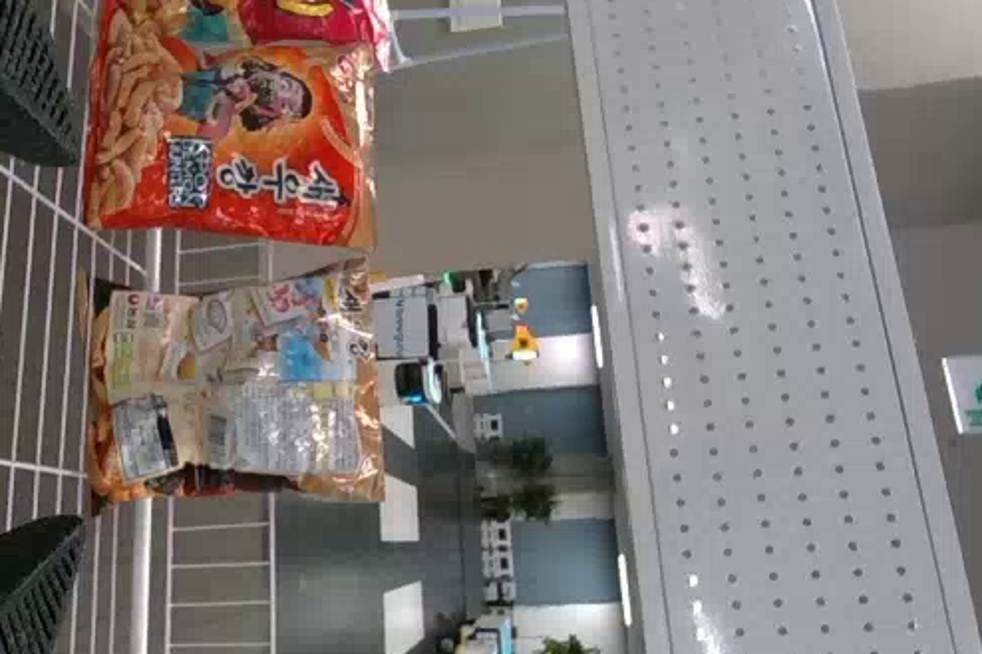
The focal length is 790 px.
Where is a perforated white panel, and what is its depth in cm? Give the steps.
Pixel: (774, 362)
Opposite edges: (608, 353), (901, 289)
Span in the image = √((901 - 608)² + (353 - 289)²) = 300 px
Real span ≈ 19.9 cm
Distance = focal length · real span / span in the image = 790 · 19.9 / 300 = 52.4 cm
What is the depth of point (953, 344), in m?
2.244
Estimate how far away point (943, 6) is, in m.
1.573
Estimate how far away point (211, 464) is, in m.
0.518
